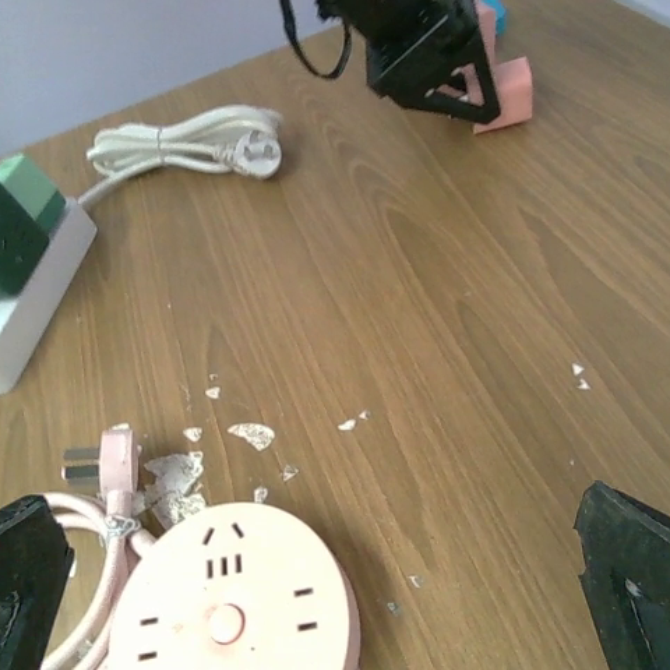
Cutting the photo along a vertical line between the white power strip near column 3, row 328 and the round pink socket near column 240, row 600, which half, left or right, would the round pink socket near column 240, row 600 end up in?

right

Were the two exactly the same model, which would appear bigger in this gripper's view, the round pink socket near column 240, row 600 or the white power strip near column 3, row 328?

the round pink socket

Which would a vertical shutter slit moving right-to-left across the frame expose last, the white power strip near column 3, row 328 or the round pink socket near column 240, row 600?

the white power strip

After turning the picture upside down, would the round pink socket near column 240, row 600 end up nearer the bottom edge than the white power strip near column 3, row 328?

no

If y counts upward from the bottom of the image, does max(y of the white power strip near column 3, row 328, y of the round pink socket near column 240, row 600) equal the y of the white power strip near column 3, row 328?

yes

